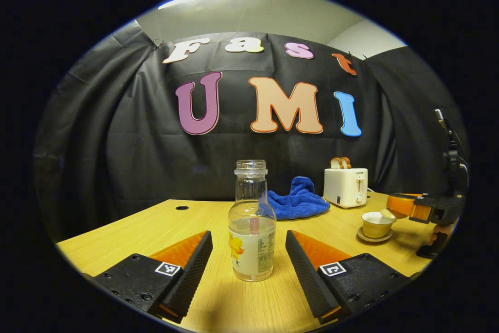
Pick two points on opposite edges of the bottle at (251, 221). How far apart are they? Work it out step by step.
True span ~ 5.3 cm
Edge pixels: (228, 221), (276, 221)
Span in pixels = 276 - 228 = 48 px
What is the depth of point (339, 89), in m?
0.597
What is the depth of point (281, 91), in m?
0.581
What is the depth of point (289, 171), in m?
0.623
